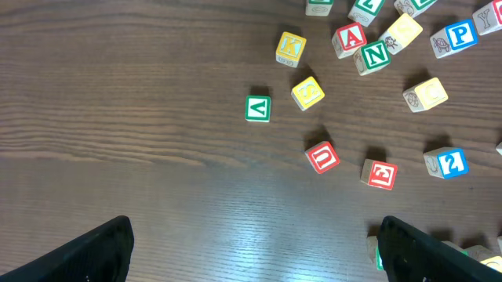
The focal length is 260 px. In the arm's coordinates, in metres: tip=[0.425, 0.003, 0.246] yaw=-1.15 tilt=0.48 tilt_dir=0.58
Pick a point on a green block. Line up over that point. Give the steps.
Green block: pixel (259, 103)
Where the gripper would land: (267, 170)
Gap right in the image ≈ -0.010 m
Gap up in the image ≈ 0.086 m
Image right, in the arm's axes = (cos(yaw), sin(yaw)) = (cos(-1.15), sin(-1.15)) = (0.408, -0.913)
Image up, in the arm's axes = (-sin(yaw), cos(yaw)) = (0.913, 0.408)
Move = gap right · image right + gap up · image up = -0.010 · (0.408, -0.913) + 0.086 · (0.913, 0.408) = (0.074, 0.044) m
Target = tip + move = (0.425, 0.003) + (0.074, 0.044) = (0.499, 0.047) m
Distance to move = √(0.074² + 0.044²) = 0.086 m
Lined up before moving (within 0.02 m)? 0.086 ≥ 0.02, so no
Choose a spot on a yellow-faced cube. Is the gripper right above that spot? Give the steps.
Yellow-faced cube: pixel (307, 93)
Where the gripper would land: (267, 170)
Gap right in the image ≈ 0.049 m
Gap up in the image ≈ 0.097 m
Image right, in the arm's axes = (cos(yaw), sin(yaw)) = (cos(-1.15), sin(-1.15)) = (0.408, -0.913)
Image up, in the arm's axes = (-sin(yaw), cos(yaw)) = (0.913, 0.408)
Move = gap right · image right + gap up · image up = 0.049 · (0.408, -0.913) + 0.097 · (0.913, 0.408) = (0.109, -0.005) m
Target = tip + move = (0.425, 0.003) + (0.109, -0.005) = (0.534, -0.002) m
Distance to move = √(0.109² + (-0.005)²) = 0.109 m
Lined up (within 0.02 m)? 0.109 ≥ 0.02, so no
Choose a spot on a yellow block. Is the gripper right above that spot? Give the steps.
Yellow block: pixel (405, 30)
Where the gripper would land: (267, 170)
Gap right in the image ≈ 0.163 m
Gap up in the image ≈ 0.173 m
Image right, in the arm's axes = (cos(yaw), sin(yaw)) = (cos(-1.15), sin(-1.15)) = (0.408, -0.913)
Image up, in the arm's axes = (-sin(yaw), cos(yaw)) = (0.913, 0.408)
Move = gap right · image right + gap up · image up = 0.163 · (0.408, -0.913) + 0.173 · (0.913, 0.408) = (0.224, -0.078) m
Target = tip + move = (0.425, 0.003) + (0.224, -0.078) = (0.649, -0.075) m
Distance to move = √(0.224² + (-0.078)²) = 0.237 m
Lined up (within 0.02 m)? 0.237 ≥ 0.02, so no
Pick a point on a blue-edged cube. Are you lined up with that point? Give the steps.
Blue-edged cube: pixel (447, 164)
Where the gripper would land: (267, 170)
Gap right in the image ≈ 0.213 m
Gap up in the image ≈ 0.014 m
Image right, in the arm's axes = (cos(yaw), sin(yaw)) = (cos(-1.15), sin(-1.15)) = (0.408, -0.913)
Image up, in the arm's axes = (-sin(yaw), cos(yaw)) = (0.913, 0.408)
Move = gap right · image right + gap up · image up = 0.213 · (0.408, -0.913) + 0.014 · (0.913, 0.408) = (0.100, -0.189) m
Target = tip + move = (0.425, 0.003) + (0.100, -0.189) = (0.525, -0.186) m
Distance to move = √(0.100² + (-0.189)²) = 0.214 m
Lined up (within 0.02 m)? 0.214 ≥ 0.02, so no
